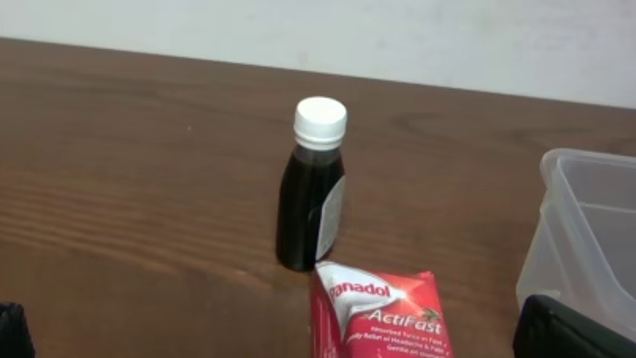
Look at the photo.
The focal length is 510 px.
Input: Find out if point (564, 7) is farther than 1000 millimeters from the camera
A: Yes
B: No
Output: B
Input: distance from camera to point (11, 186)?
A: 382 millimeters
B: 42 millimeters
C: 183 millimeters
D: 88 millimeters
Output: A
Input: Estimate the distance from the camera to point (598, 298).
A: 234 millimeters
B: 359 millimeters
Output: A
Input: Along the viewing direction, how far away is point (434, 26)?
A: 128 millimeters
B: 272 millimeters
C: 576 millimeters
D: 1220 millimeters
Output: C
Input: Which one is deeper in the image, point (630, 224) or point (48, 325)?
A: point (630, 224)
B: point (48, 325)
Output: A
